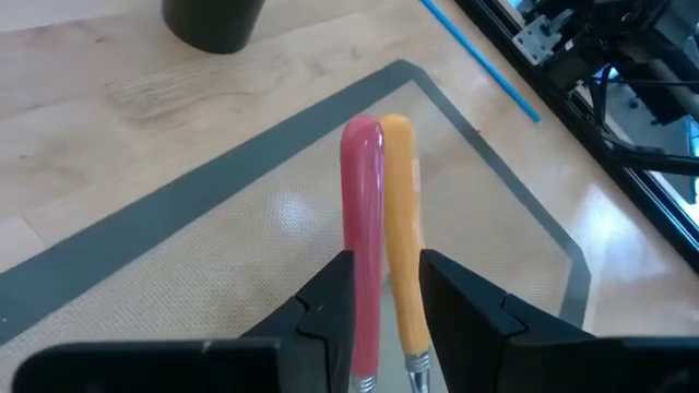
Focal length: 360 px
Prompt: To line the hand up with the wooden handle located at (401, 179), how far left or right, and how far up or down (centimeters)? Just the number. Count right and down as positive.
Response: 0.8, -1.8

Prompt: By how much should the gripper move forward to bring its tips level with the wooden handle located at (401, 179) (centimeters)? Just the number.
Response: 2.7

